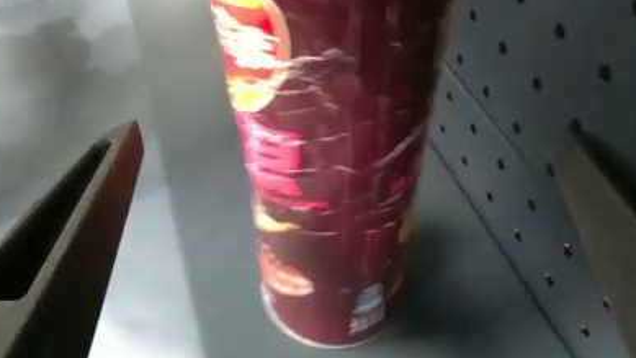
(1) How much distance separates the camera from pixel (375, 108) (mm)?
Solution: Roughly 131 millimetres.
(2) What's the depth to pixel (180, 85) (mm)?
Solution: I'd say 360 millimetres.
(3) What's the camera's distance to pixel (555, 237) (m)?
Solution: About 0.232 metres from the camera.
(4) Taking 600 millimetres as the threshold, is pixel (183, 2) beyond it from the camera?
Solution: no
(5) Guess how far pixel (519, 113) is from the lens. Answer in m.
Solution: That's 0.232 metres.
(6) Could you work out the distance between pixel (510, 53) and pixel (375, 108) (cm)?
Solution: roughly 12.2 centimetres
